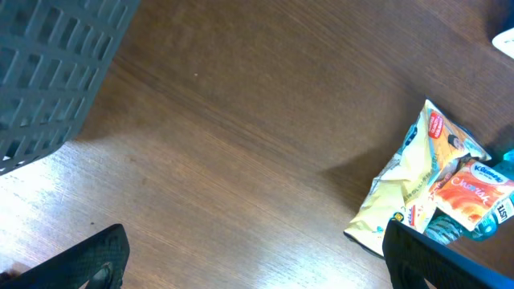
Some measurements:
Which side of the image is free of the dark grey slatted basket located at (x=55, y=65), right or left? Right.
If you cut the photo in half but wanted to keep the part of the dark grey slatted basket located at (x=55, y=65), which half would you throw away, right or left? Right.
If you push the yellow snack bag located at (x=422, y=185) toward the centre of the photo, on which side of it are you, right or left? Right.
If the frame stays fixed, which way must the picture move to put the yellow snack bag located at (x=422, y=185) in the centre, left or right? Left.
